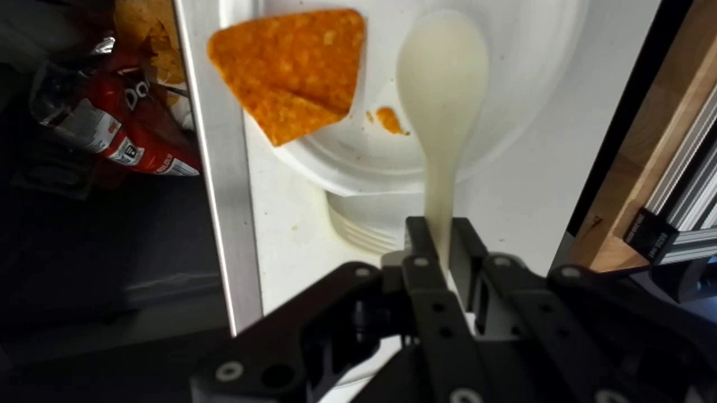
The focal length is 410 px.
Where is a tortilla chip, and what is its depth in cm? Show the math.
Pixel: (296, 61)
Opposite edges: (234, 94), (363, 46)
Size in the image = √((363 − 234)² + (94 − 46)²) = 138 px
True size ≈ 5.3 cm
Depth = focal length × true size / size in the image = 410 × 5.3 / 138 = 15.7 cm
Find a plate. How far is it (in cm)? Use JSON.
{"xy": [521, 83], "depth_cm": 19.5}
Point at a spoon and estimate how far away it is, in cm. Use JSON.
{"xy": [443, 83], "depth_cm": 16.7}
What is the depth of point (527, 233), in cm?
26.5
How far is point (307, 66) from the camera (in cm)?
15.1
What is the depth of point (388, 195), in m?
0.213
